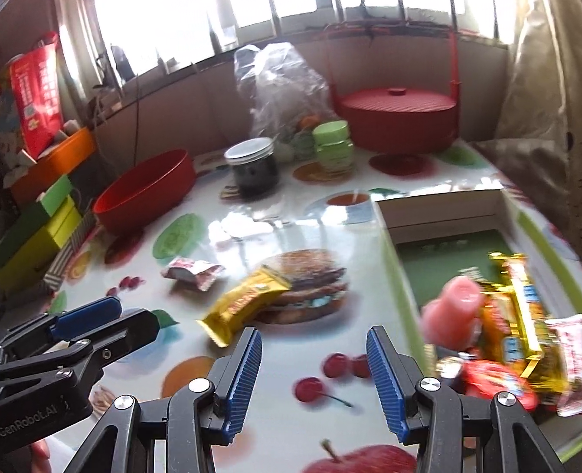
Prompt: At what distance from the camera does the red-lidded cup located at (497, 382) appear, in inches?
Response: Roughly 3.5 inches

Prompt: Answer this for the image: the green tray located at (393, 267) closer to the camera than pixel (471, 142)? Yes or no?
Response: Yes

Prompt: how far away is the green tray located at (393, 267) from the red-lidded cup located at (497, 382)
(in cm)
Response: Roughly 10.8 centimeters

